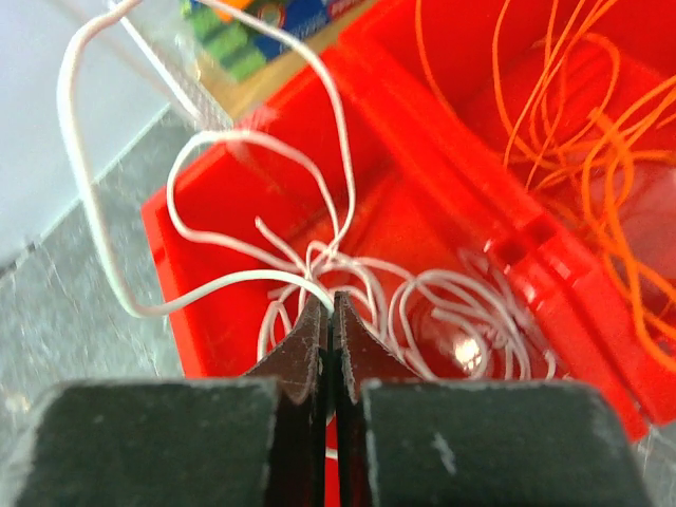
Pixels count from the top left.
How far off is point column 554, row 181 from whoever took this picture?
=> 18.9 cm
How far away does point column 169, row 273 sit from the point where this was shot?
=> 17.3 cm
how far is point column 609, row 135 from point column 169, row 273 in real life
=> 20.2 cm
Looking at this photo, what's the depth of point column 465, row 355?
=> 18.0 cm
Is the distance from the camera to point column 118, row 126 greater than the distance to point column 364, row 126? Reply YES or NO.
=> YES
How far does point column 621, row 203 lie from the point of view of this shot?
=> 17.3 cm
